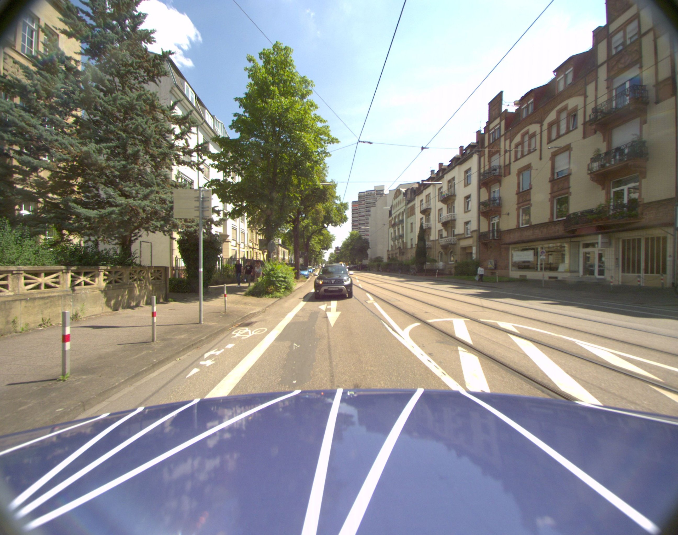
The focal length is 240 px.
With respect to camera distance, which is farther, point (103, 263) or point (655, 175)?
point (655, 175)

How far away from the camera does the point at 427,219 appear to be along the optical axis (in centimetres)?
4417

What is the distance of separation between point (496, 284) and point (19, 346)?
23.4m

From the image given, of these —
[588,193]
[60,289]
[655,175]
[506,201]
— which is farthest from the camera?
[506,201]

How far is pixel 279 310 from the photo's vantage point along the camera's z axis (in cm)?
946

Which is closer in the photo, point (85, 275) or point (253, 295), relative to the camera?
point (85, 275)

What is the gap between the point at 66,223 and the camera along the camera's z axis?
6893 mm

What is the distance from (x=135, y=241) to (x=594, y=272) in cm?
2870

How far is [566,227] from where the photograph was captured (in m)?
19.0

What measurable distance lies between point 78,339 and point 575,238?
27624mm

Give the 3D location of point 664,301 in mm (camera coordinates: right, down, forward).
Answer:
(14168, 1349, 10420)

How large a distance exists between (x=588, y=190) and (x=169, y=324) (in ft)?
87.2

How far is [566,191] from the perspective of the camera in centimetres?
1909

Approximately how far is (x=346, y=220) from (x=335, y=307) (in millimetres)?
29998

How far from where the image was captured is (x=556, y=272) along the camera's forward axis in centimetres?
1981

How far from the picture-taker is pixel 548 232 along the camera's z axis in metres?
20.6

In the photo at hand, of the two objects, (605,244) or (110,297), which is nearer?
(110,297)

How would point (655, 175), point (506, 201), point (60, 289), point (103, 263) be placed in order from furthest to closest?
1. point (506, 201)
2. point (655, 175)
3. point (103, 263)
4. point (60, 289)

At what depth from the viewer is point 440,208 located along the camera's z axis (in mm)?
39449

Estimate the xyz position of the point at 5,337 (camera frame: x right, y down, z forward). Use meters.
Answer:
(-6.70, 1.35, 4.76)

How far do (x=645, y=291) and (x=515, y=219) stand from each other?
12898 mm

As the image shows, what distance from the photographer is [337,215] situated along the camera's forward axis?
1239 inches

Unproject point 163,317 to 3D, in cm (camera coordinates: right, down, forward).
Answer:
(-546, 147, 736)
